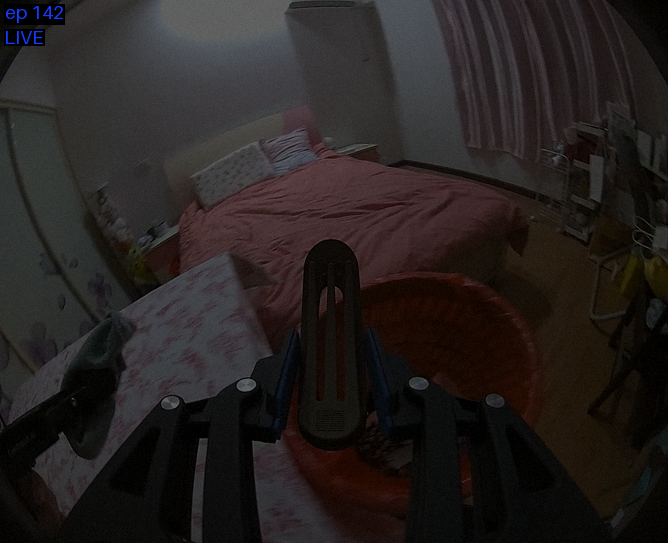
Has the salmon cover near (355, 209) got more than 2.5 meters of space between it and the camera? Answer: No.
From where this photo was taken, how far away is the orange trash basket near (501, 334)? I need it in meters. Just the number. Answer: 0.24
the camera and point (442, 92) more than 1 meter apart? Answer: Yes.
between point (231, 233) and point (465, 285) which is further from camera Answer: point (231, 233)
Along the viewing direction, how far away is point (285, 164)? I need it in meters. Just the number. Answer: 2.05
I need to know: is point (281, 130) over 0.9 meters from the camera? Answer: Yes.
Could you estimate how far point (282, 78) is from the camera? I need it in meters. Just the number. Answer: 1.91
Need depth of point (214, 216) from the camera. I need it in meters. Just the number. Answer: 1.66
